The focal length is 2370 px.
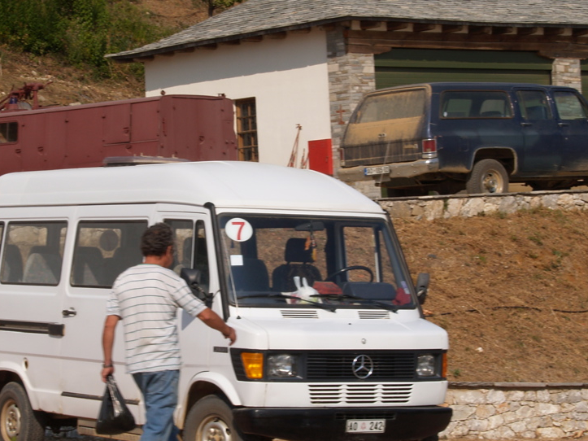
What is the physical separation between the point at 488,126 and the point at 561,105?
7.33 ft

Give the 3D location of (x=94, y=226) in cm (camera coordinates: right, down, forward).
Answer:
(-166, 5, 1970)

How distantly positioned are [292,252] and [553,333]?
1636 cm

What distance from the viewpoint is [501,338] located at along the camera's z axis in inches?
1298

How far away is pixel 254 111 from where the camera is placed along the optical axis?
54682mm

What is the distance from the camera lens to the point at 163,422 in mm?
15447

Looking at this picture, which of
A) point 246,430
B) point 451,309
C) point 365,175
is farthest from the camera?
point 365,175

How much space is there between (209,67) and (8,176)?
112 ft

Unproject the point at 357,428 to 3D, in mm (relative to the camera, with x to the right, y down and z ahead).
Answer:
(452, 1482, 16875)

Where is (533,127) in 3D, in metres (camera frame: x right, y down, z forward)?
(4.27, -1.66, 42.26)

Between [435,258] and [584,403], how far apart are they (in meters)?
8.68

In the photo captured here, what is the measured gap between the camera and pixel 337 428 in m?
16.7

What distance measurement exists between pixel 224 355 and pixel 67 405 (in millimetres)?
3198

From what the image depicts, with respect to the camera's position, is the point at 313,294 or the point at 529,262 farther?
the point at 529,262

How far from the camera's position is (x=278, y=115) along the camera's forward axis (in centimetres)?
5285

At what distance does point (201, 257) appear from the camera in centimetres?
1761

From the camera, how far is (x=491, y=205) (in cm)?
4038

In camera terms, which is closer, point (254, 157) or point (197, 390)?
point (197, 390)

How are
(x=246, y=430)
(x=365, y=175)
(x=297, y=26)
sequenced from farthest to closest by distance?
(x=297, y=26), (x=365, y=175), (x=246, y=430)

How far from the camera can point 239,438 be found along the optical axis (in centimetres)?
1648

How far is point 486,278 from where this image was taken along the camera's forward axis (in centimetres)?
3638

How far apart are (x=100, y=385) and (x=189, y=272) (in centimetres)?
269

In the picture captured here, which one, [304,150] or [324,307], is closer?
[324,307]
